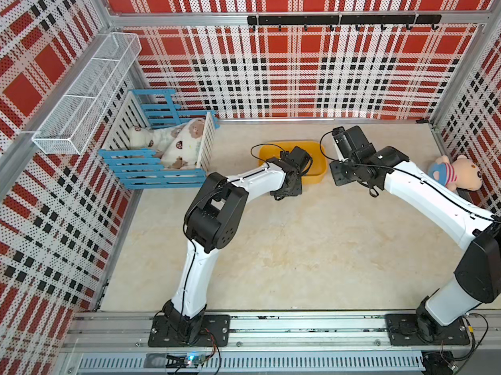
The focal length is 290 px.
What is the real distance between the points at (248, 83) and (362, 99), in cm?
47.7
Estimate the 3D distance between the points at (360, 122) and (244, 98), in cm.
52.4
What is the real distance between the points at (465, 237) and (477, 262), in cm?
3.7
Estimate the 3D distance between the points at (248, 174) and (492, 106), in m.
0.83
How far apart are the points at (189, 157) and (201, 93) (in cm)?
29.0
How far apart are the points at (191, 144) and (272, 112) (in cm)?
38.3
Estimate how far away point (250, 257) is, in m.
0.88
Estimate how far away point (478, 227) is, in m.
0.46
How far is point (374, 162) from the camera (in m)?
0.58
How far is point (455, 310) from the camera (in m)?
0.57
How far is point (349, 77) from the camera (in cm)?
114.1
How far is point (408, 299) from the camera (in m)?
0.80
